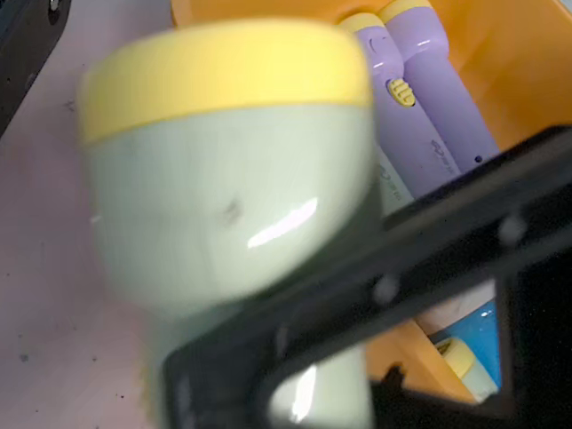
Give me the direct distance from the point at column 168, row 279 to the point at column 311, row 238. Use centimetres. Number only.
2.1

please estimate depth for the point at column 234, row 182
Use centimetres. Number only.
8.1

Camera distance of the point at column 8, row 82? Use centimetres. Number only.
26.1

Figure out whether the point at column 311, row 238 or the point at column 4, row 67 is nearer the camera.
point at column 311, row 238

